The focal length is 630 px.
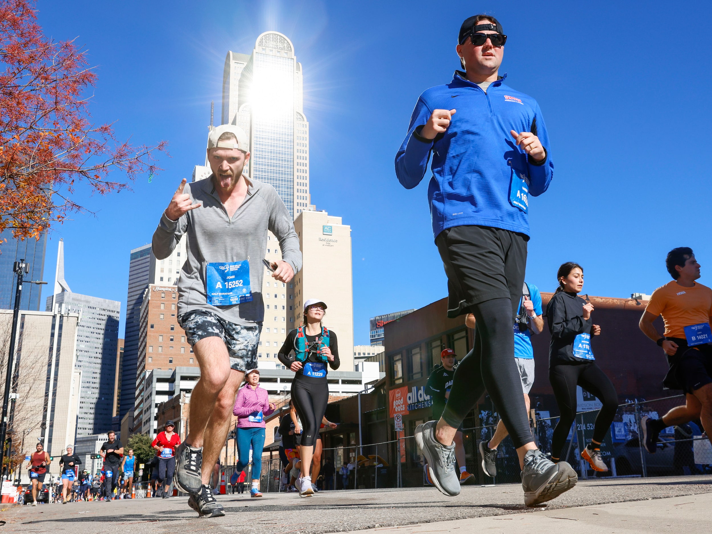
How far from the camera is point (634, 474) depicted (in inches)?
433

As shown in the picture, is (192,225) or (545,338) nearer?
(192,225)

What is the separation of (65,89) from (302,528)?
31.7 ft

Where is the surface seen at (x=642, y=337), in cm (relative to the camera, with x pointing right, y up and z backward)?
(1559, -385, -3397)

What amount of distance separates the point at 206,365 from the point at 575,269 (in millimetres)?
3796

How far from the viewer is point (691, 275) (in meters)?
6.05

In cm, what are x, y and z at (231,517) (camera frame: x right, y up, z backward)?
(-64, -130, -326)

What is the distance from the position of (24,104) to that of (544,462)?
32.3 feet

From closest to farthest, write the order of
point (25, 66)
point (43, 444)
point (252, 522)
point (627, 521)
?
point (627, 521)
point (252, 522)
point (25, 66)
point (43, 444)

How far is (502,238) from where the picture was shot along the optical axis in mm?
3090

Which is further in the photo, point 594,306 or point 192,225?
point 594,306

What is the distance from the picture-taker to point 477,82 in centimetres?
359

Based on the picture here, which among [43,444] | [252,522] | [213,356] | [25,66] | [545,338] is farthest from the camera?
[545,338]

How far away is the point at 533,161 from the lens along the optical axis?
331cm

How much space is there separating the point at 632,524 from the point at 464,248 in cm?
142

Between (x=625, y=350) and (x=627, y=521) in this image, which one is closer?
(x=627, y=521)

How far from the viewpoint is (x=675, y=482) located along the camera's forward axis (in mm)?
4810

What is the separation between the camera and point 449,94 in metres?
3.44

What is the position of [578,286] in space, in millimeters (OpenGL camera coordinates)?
(2083, -185, -5854)

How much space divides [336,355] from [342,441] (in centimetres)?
4180

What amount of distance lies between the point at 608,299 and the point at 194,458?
111ft

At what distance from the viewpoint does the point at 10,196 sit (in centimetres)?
976

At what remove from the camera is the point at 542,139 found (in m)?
3.46
